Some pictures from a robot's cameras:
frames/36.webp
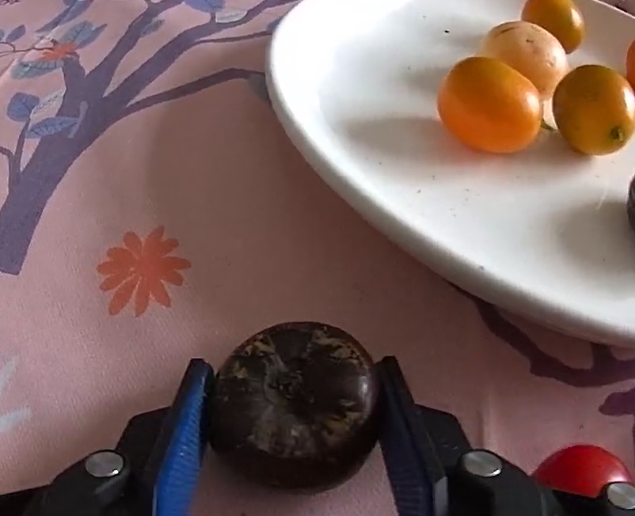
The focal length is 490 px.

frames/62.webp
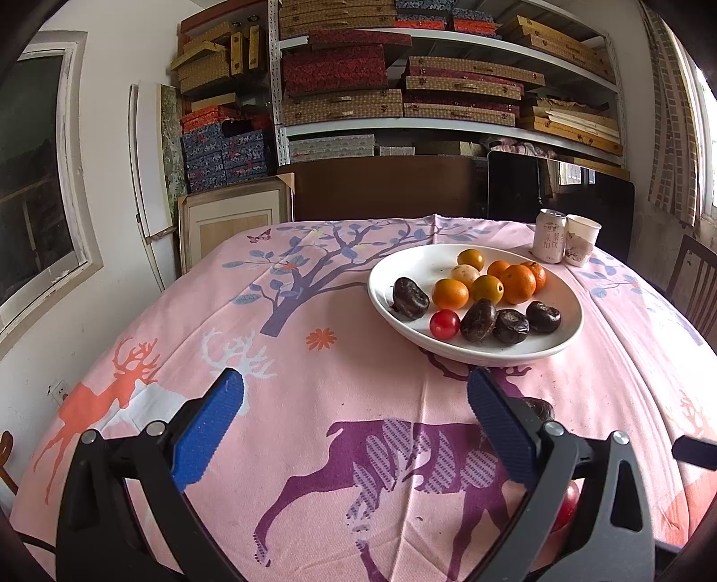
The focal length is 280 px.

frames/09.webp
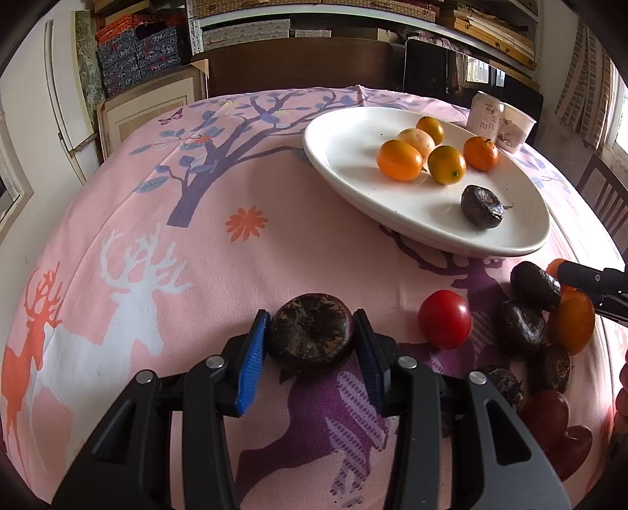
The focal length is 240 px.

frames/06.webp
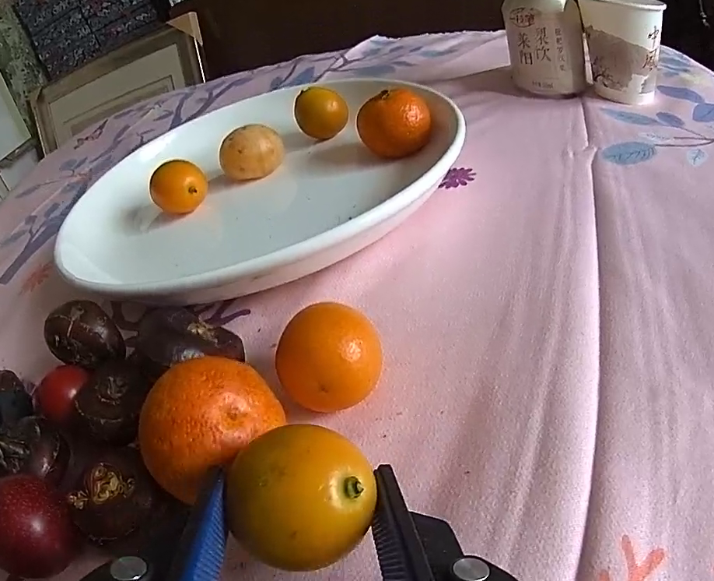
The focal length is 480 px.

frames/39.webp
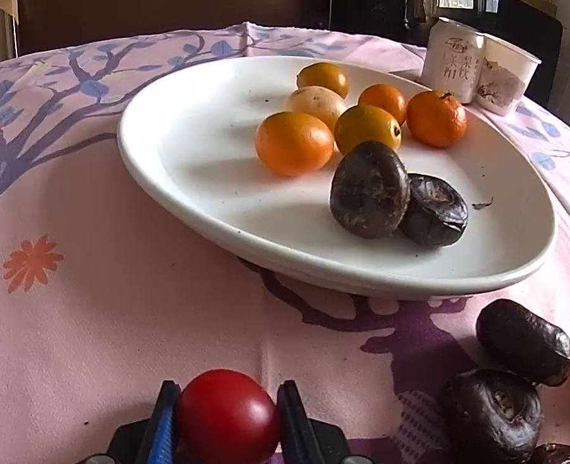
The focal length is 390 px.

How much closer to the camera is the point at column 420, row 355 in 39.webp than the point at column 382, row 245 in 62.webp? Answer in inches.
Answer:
14.0 inches
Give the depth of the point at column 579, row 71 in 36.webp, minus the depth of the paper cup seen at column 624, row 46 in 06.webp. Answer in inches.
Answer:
-4.5 inches
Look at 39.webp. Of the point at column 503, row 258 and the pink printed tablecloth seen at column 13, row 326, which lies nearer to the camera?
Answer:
The pink printed tablecloth seen at column 13, row 326
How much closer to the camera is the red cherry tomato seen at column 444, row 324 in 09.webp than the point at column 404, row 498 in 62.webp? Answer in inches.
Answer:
1.2 inches
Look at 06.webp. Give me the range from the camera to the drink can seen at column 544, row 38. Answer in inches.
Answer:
About 12.4 inches
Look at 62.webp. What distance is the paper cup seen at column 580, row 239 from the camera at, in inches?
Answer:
About 14.1 inches
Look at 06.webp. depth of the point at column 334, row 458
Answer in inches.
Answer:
About 4.0 inches
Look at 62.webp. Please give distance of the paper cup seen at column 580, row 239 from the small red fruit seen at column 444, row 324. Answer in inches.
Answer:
About 14.3 inches
